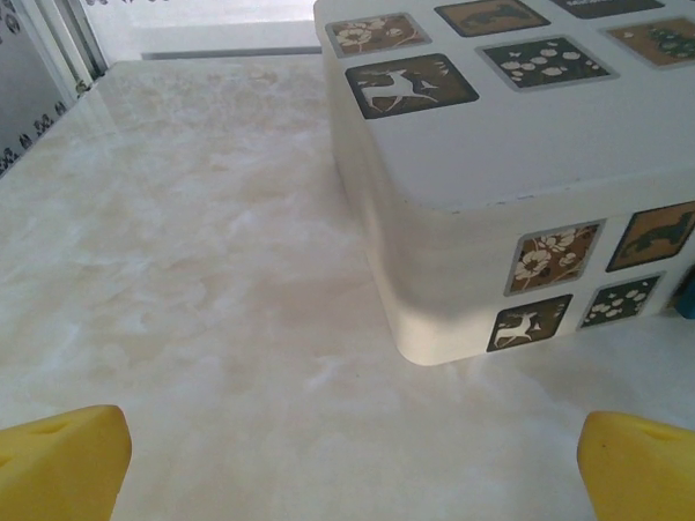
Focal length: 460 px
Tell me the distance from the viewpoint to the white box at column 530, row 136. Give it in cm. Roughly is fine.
13 centimetres
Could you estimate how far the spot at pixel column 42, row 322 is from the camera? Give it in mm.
207 millimetres
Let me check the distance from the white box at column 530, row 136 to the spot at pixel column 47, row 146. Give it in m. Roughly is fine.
0.33 metres
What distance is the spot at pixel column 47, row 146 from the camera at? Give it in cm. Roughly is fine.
32 centimetres
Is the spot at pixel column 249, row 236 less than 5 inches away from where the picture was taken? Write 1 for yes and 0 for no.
0
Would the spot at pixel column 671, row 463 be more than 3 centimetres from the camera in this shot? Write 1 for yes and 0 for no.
1
